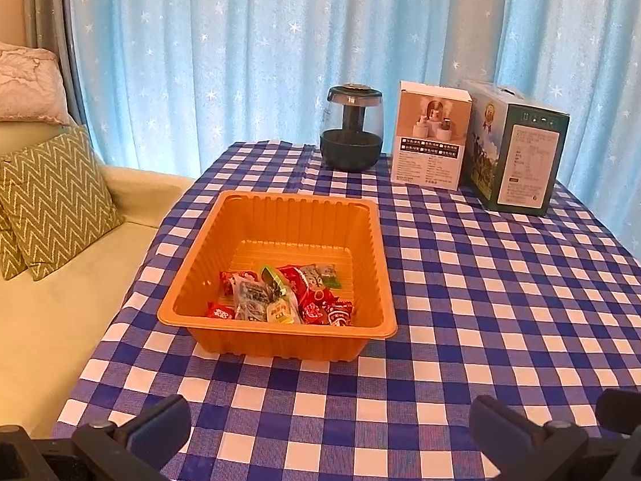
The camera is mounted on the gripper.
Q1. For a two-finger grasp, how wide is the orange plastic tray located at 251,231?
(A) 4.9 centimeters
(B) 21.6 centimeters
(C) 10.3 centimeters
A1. (B) 21.6 centimeters

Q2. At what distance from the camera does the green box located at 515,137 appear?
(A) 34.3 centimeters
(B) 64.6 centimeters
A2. (B) 64.6 centimeters

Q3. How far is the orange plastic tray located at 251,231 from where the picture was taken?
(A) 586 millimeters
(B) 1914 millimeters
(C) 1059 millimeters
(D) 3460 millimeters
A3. (A) 586 millimeters

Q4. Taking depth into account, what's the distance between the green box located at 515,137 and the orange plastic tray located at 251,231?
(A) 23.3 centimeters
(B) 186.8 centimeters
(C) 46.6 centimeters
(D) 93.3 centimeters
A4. (C) 46.6 centimeters

